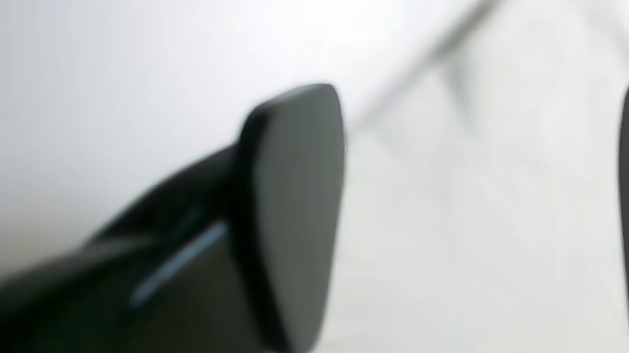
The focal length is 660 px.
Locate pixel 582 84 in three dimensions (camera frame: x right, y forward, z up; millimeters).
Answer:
(130, 302, 46)

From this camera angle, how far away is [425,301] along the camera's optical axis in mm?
271

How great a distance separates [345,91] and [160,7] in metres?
0.07

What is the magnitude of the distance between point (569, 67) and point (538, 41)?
2.2 cm

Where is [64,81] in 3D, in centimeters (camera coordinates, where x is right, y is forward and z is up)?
(-7.0, 21.9, 2.8)

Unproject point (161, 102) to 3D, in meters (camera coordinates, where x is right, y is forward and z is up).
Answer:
(-0.046, 0.229, 0.024)

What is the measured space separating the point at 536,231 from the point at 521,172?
1.17 inches

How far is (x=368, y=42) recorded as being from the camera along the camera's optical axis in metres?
0.26

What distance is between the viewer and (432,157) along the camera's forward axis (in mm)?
270

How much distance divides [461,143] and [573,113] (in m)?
0.07

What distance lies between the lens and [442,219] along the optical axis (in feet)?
0.90

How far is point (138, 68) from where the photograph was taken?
0.23 metres

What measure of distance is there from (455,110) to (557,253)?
0.295 feet

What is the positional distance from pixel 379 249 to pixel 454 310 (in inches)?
1.83

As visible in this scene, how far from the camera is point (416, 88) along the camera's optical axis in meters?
0.27

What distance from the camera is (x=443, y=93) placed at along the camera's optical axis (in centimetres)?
27.1

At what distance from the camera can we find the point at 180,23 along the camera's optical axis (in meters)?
0.23

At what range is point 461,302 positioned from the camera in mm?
279
